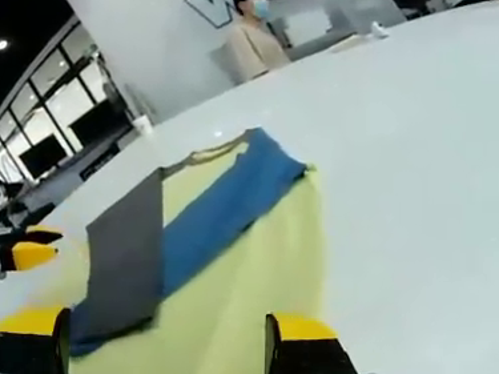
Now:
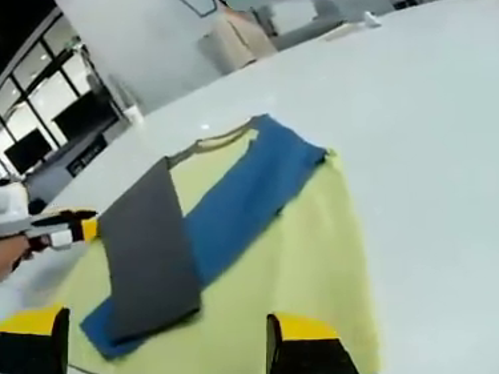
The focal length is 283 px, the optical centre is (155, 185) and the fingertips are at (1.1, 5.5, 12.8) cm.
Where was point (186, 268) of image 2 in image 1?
[154, 277]
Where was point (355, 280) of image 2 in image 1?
[312, 296]
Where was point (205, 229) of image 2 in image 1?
[178, 241]
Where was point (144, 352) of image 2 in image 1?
[101, 353]
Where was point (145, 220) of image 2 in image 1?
[128, 229]
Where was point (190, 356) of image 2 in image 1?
[142, 361]
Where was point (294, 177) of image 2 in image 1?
[270, 192]
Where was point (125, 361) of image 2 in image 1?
[84, 361]
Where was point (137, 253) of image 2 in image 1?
[115, 261]
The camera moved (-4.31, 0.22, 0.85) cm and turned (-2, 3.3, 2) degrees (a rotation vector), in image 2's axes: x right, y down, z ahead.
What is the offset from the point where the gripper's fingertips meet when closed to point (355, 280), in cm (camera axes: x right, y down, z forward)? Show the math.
Same point in image 1: (312, 296)
Lens distortion: too large to triangulate
Estimated depth ≈ 14.2 cm
Right of the camera ≈ 13.0 cm
Down from the camera ≈ 6.2 cm
Offset = (right, down, depth) - fingertips = (13.0, 6.2, 14.2) - (1.1, 5.5, 12.8) = (11.9, 0.7, 1.4) cm
Between the fingers? no
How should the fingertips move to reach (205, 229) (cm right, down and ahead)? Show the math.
Same point in image 1: (178, 241)
Lens distortion: small
With the camera's turn undone = (178, 241) rotated by (2, -3.3, -2) degrees = (163, 230)
Shift in x = 163 - 205 = -42 px
Pixels from centre = 163 - 155 = 8 px
Depth = (focal length * move right - pixels from centre * move ahead) / shift = (283 * (-4.31) - 8 * 0.85) / (-42) = (-1219.73 - 6.8) / (-42) = -1226.53 / (-42) = 29.2 cm
Right of the camera ≈ 5.3 cm
Down from the camera ≈ 4.7 cm
Offset = (right, down, depth) - fingertips = (5.3, 4.7, 29.2) - (1.1, 5.5, 12.8) = (4.2, -0.8, 16.4) cm
Between the fingers? no
